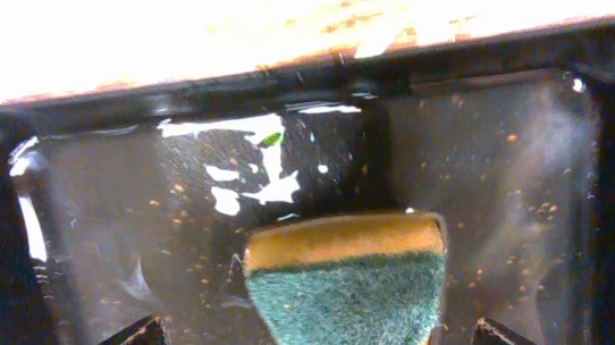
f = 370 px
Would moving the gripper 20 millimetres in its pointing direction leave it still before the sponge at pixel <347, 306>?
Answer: No.
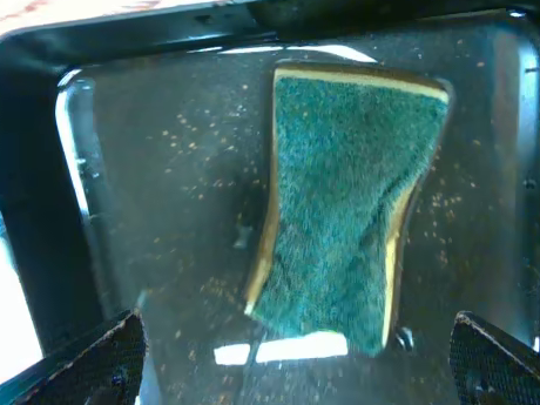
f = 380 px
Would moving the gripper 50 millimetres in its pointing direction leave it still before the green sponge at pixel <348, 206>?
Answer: No.
